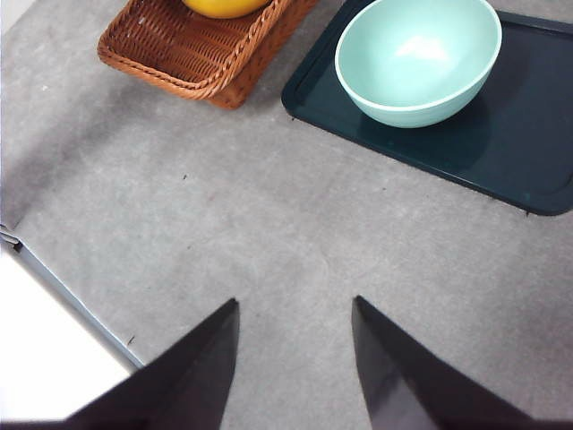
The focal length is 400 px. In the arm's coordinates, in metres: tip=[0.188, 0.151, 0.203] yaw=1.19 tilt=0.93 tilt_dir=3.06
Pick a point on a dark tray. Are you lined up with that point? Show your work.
Dark tray: pixel (506, 147)
Spot straight below the gripper: (389, 379)
Offset right in the image: about 0.105 m
Offset up in the image: about 0.160 m
Image right, in the arm's axes = (cos(yaw), sin(yaw)) = (cos(1.19), sin(1.19)) = (0.372, 0.928)
Image up, in the arm's axes = (-sin(yaw), cos(yaw)) = (-0.928, 0.372)
Move = offset right * image right + offset up * image up = 0.105 * (0.372, 0.928) + 0.160 * (-0.928, 0.372) = (-0.109, 0.157) m
New position = tip + move = (0.188, 0.151) + (-0.109, 0.157) = (0.079, 0.308) m
Length of the move = sqrt((-0.109)^2 + 0.157^2) = 0.191 m
Lined up (within 0.02 m)? 0.191 >= 0.02, so no
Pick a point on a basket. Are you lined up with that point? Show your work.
Basket: pixel (198, 57)
Spot straight below the gripper: (389, 379)
Offset right in the image: about -0.171 m
Offset up in the image: about 0.336 m
Image right, in the arm's axes = (cos(yaw), sin(yaw)) = (cos(1.19), sin(1.19)) = (0.372, 0.928)
Image up, in the arm's axes = (-sin(yaw), cos(yaw)) = (-0.928, 0.372)
Move = offset right * image right + offset up * image up = -0.171 * (0.372, 0.928) + 0.336 * (-0.928, 0.372) = (-0.375, -0.034) m
New position = tip + move = (0.188, 0.151) + (-0.375, -0.034) = (-0.187, 0.117) m
Length of the move = sqrt((-0.375)^2 + (-0.034)^2) = 0.377 m
Lined up (within 0.02 m)? 0.377 >= 0.02, so no
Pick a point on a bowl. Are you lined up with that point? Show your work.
Bowl: pixel (414, 60)
Spot straight below the gripper: (389, 379)
Offset right in the image: about 0.052 m
Offset up in the image: about 0.260 m
Image right, in the arm's axes = (cos(yaw), sin(yaw)) = (cos(1.19), sin(1.19)) = (0.372, 0.928)
Image up, in the arm's axes = (-sin(yaw), cos(yaw)) = (-0.928, 0.372)
Move = offset right * image right + offset up * image up = 0.052 * (0.372, 0.928) + 0.260 * (-0.928, 0.372) = (-0.222, 0.145) m
New position = tip + move = (0.188, 0.151) + (-0.222, 0.145) = (-0.034, 0.296) m
Length of the move = sqrt((-0.222)^2 + 0.145^2) = 0.265 m
Lined up (within 0.02 m)? 0.265 >= 0.02, so no
